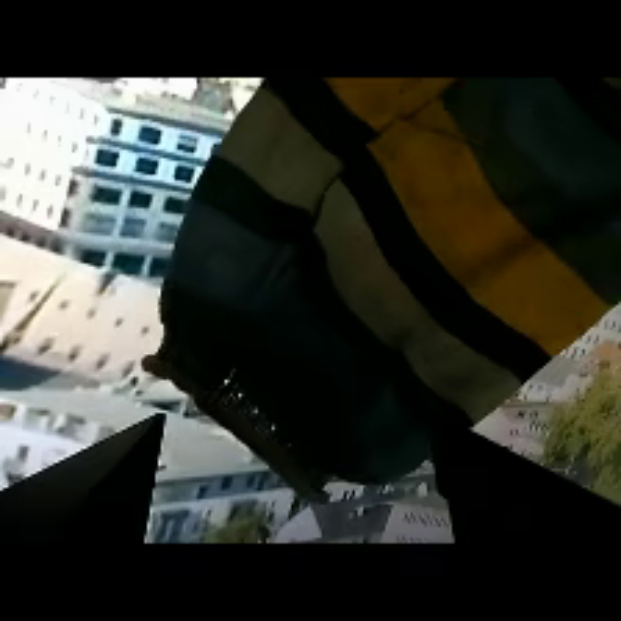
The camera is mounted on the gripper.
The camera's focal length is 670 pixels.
distance camera to the spot at (103, 225): 8.6 inches
range to the spot at (56, 253): 8.4 inches
lens-to-spot at (131, 159) distance: 8.5 inches
the spot at (76, 431) depth value: 9.4 inches
